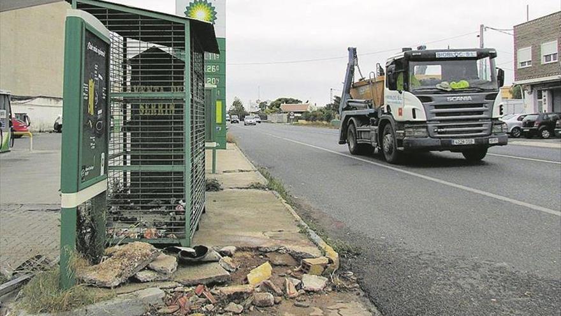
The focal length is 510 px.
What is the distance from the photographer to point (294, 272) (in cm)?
447

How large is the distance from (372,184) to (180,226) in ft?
20.0

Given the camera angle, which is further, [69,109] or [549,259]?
[549,259]

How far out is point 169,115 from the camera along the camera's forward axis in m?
5.08

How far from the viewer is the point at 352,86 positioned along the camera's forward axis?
58.5 ft

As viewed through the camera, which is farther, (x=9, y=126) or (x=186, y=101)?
(x=9, y=126)

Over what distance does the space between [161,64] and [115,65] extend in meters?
0.44

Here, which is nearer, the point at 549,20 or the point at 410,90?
the point at 410,90

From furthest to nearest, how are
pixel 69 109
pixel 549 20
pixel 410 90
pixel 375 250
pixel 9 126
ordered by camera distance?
1. pixel 549 20
2. pixel 9 126
3. pixel 410 90
4. pixel 375 250
5. pixel 69 109

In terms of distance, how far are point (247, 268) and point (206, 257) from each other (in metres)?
0.38

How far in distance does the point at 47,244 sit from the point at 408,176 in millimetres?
7940

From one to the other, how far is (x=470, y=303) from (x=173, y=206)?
9.33 feet

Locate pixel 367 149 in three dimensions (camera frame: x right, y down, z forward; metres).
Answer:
(2.89, -0.30, 16.92)

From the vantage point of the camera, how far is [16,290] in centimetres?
382

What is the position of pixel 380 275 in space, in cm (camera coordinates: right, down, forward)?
(91, 107, 466)

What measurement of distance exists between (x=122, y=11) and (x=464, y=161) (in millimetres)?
11558

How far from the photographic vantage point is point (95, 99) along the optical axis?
3740mm

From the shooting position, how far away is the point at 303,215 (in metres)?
7.48

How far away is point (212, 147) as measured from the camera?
10.0 m

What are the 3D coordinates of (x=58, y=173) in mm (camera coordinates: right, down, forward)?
(-5513, 380, 12633)

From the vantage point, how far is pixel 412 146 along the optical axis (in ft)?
40.8

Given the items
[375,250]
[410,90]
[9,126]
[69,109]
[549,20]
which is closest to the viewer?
[69,109]

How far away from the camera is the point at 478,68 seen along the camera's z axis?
41.8ft
